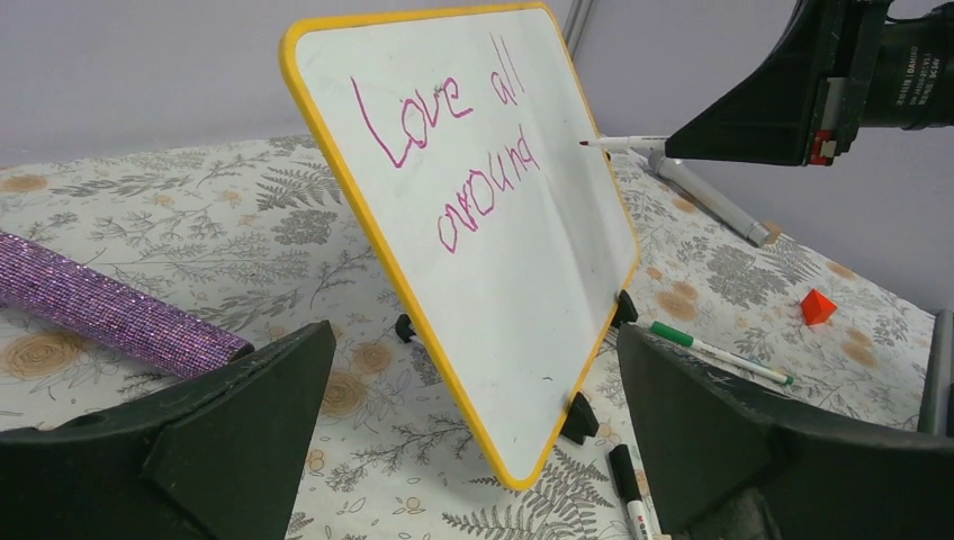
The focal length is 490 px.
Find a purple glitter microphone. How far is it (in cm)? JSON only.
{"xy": [61, 291], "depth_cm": 29.6}
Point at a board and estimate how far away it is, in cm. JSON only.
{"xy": [439, 92], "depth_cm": 29.3}
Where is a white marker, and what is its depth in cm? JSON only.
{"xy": [608, 143], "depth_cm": 35.3}
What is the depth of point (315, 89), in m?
0.218
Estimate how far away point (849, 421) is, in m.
0.078
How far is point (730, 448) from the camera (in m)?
0.082
